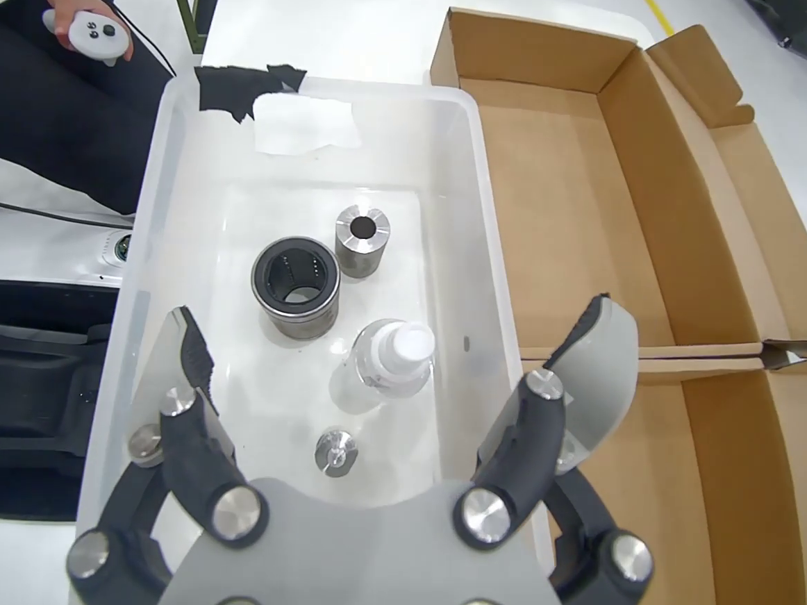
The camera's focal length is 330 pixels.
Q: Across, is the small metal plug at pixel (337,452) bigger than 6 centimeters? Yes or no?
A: No
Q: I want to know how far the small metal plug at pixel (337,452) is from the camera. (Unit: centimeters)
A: 18.3
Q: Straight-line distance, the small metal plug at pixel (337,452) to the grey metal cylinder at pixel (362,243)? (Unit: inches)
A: 5.0
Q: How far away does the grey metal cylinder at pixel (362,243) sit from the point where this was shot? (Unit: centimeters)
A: 22.4
